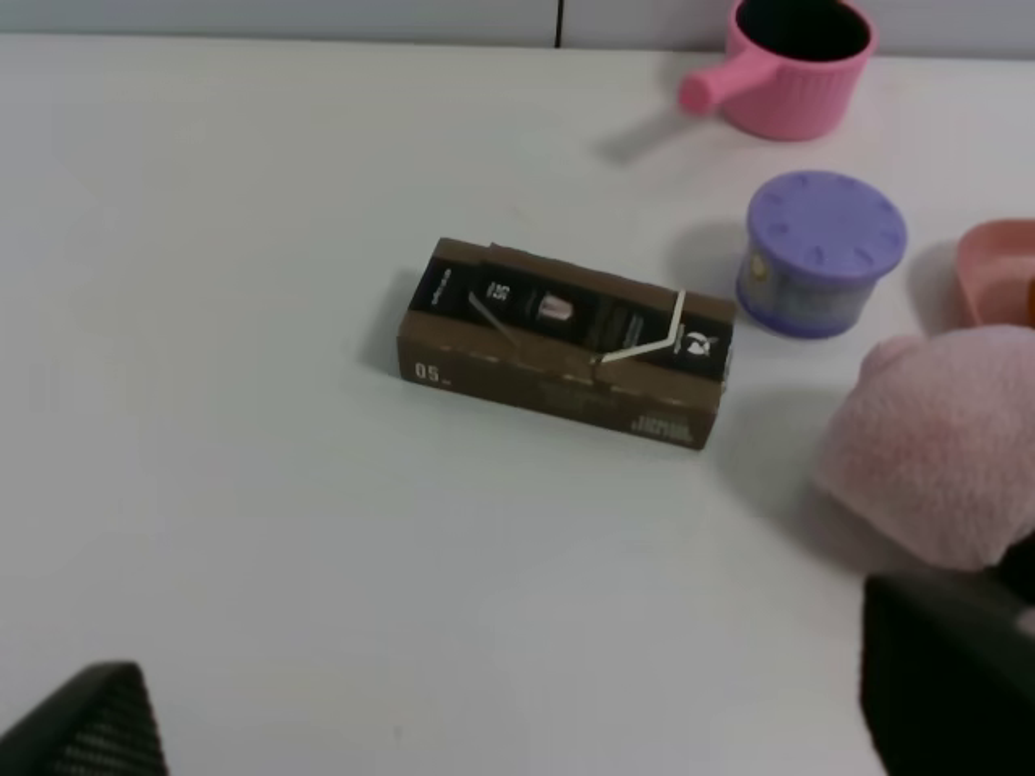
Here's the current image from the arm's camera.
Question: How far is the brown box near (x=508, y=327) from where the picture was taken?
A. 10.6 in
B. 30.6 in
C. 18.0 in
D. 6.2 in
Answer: C. 18.0 in

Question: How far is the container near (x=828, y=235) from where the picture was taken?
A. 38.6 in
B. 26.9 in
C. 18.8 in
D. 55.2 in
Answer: C. 18.8 in

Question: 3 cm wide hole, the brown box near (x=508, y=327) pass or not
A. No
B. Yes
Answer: A. No

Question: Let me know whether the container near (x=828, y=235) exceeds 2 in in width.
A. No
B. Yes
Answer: B. Yes

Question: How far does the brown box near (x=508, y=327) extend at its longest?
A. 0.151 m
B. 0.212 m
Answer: A. 0.151 m

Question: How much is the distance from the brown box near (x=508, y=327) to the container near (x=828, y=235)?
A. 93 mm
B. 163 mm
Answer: B. 163 mm

